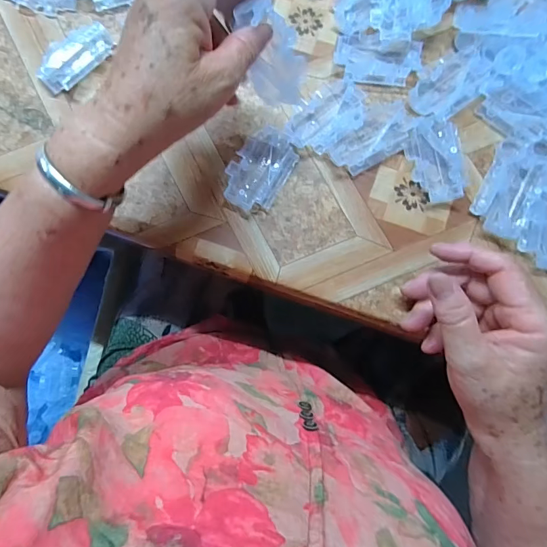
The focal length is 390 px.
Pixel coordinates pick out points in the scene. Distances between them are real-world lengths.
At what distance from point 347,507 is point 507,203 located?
0.25 meters

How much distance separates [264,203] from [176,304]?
191 mm

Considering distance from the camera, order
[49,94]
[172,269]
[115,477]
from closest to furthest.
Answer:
[115,477], [49,94], [172,269]

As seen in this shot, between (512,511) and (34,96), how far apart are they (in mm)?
468

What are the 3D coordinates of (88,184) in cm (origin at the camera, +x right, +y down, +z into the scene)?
(-10.2, -4.9, 19.9)

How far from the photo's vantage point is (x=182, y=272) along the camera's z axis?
1.459ft

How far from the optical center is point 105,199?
0.21 m

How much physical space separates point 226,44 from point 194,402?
0.22 m

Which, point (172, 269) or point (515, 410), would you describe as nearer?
point (515, 410)

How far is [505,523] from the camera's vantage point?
0.29 meters

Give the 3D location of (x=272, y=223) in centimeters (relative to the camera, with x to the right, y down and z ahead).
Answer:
(-0.3, -4.2, 31.4)

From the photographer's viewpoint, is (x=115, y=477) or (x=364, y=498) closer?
(x=115, y=477)

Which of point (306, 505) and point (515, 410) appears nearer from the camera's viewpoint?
point (306, 505)

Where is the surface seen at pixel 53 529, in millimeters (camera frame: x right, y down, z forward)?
(-98, 111, 172)

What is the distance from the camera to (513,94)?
328 millimetres

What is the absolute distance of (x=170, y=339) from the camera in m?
0.43

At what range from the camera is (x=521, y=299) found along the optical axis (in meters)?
0.26

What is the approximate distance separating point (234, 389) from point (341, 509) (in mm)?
98

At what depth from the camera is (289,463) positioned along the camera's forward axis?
10.00 inches

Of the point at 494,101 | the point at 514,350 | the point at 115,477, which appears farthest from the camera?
the point at 494,101

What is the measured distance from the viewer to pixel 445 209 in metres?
0.33

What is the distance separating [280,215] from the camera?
315 millimetres

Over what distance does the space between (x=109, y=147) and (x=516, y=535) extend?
1.144ft
